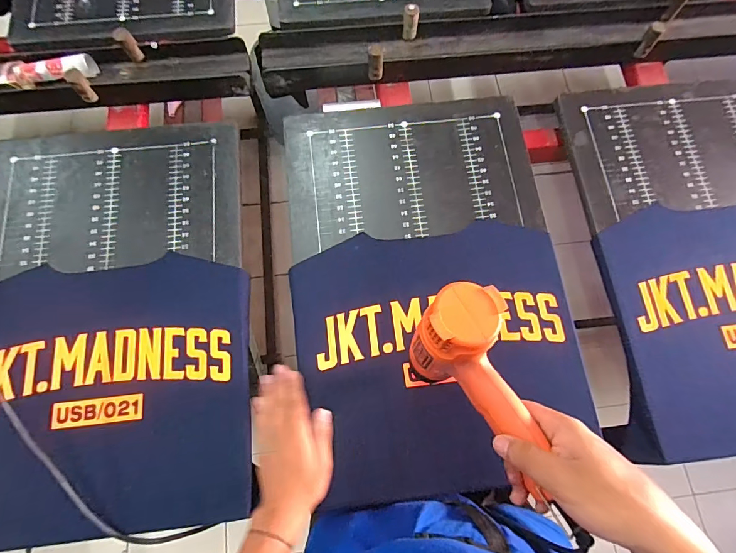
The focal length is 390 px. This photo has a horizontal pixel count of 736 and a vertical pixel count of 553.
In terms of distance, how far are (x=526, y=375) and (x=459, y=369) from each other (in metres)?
0.238

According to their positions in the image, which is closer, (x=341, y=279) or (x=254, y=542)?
(x=254, y=542)

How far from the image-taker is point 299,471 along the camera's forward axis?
0.450 meters

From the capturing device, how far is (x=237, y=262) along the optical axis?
23.09 inches

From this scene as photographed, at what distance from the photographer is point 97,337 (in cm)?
55.6

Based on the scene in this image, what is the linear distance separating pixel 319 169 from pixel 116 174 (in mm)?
328

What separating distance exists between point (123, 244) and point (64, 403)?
0.236m

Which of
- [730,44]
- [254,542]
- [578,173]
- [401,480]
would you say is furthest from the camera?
[730,44]

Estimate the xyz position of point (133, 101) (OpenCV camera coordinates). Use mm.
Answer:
(-416, -310, 684)

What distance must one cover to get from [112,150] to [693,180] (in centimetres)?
96.8

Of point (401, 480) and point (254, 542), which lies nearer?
point (254, 542)

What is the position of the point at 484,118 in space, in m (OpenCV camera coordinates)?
(0.200, -0.271, 0.663)

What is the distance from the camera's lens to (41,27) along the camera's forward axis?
2.303ft

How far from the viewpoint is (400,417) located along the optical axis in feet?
1.723

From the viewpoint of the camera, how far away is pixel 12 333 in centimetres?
55.2

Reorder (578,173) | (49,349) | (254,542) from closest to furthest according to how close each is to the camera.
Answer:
(254,542) < (49,349) < (578,173)

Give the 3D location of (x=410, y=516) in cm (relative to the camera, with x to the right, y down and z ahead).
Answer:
(4.9, 27.7, 44.5)

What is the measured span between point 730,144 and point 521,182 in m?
0.377

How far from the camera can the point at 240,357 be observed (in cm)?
54.6

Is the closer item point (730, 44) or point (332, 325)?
point (332, 325)

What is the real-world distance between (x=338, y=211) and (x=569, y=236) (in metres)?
0.451

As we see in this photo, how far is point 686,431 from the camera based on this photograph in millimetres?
538

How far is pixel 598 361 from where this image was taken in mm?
741
